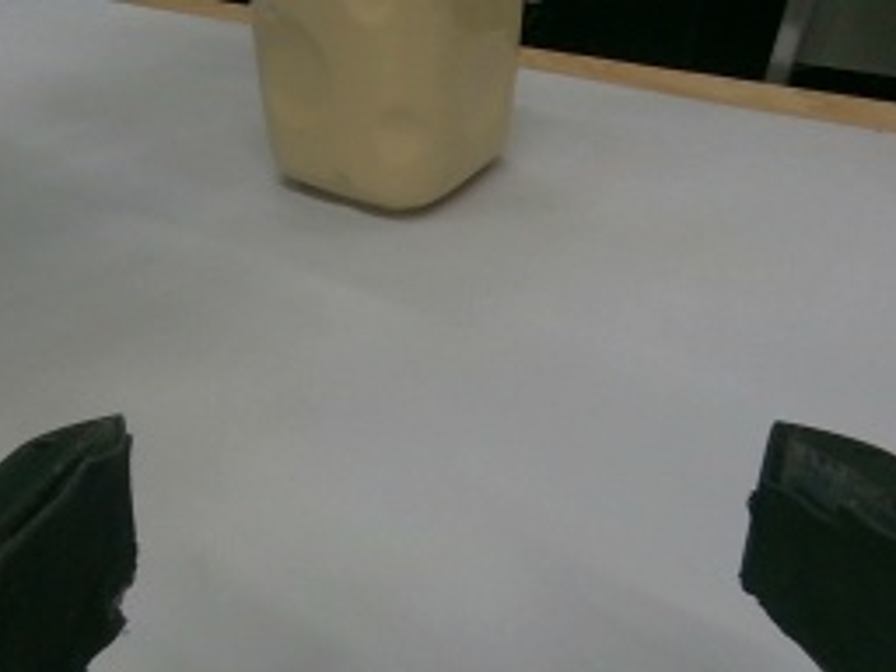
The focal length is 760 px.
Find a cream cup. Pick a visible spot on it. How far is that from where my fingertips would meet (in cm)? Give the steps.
Where the fingertips would meet: pixel (423, 463), depth ≈ 11.2 cm
Cream cup: pixel (393, 96), depth ≈ 25.9 cm
Forward = object depth - fingertip depth = 25.9 - 11.2 = 14.7 cm
Right of the fingertips ≈ 0.2 cm
Down from the fingertips ≈ -11.7 cm
Total distance = √(forward² + right² + down²) = √(14.7² + 0.2² + (-11.7)²) = 18.8 cm
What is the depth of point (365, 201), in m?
0.29
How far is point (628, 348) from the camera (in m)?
0.23
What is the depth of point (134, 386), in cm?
22.8
